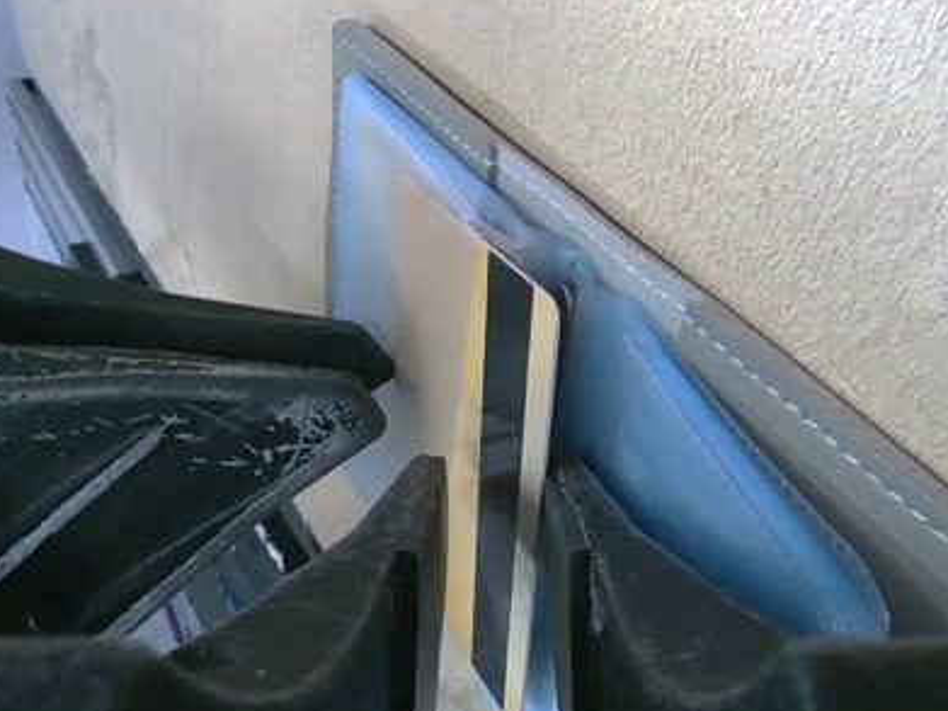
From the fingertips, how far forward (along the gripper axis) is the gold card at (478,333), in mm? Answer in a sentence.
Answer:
Along the gripper's pointing direction, the gold card at (478,333) lies ahead of the fingertips by 16 millimetres.
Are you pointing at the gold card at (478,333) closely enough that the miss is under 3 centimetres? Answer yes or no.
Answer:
yes
